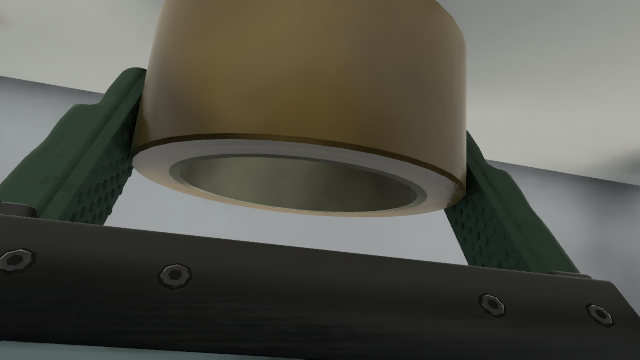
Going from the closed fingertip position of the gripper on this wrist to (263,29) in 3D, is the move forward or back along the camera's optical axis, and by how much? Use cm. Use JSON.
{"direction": "back", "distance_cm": 6.1}

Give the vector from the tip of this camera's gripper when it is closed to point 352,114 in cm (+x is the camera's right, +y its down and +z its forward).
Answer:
(1.3, 0.8, -6.4)

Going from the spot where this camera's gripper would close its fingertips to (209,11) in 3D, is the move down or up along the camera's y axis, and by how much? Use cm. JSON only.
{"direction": "up", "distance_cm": 1.8}

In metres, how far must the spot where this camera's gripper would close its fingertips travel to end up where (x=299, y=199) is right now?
0.037

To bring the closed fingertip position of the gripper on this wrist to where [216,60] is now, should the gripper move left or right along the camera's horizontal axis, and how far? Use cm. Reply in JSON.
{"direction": "left", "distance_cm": 1.7}

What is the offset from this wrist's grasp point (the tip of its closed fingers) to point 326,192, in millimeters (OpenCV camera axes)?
(9, 27, 21)

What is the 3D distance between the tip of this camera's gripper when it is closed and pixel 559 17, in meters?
0.144

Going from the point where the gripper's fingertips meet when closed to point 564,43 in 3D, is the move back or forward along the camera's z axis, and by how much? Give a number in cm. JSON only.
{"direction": "forward", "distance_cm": 6.7}

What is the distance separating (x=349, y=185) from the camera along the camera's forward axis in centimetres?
16.9

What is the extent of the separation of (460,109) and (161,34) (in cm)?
8.3

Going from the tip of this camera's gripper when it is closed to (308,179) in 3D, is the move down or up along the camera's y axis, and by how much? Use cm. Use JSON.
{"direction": "down", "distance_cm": 2.2}

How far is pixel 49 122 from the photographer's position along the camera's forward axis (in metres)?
0.337

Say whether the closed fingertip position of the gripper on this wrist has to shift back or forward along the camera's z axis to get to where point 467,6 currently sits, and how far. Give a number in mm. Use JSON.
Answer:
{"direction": "forward", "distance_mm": 45}

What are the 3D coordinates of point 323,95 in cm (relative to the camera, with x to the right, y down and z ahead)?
(0.1, -1.8, 8.6)

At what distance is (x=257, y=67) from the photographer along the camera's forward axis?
0.290 ft

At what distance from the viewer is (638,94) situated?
10.37 inches

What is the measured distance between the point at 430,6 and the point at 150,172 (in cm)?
9.4

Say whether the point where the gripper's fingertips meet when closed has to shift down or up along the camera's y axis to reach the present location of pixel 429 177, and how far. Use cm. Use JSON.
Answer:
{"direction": "down", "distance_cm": 2.1}

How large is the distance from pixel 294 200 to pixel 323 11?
0.308ft

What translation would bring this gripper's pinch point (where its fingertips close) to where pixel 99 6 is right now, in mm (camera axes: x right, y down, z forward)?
(-114, -73, 71)
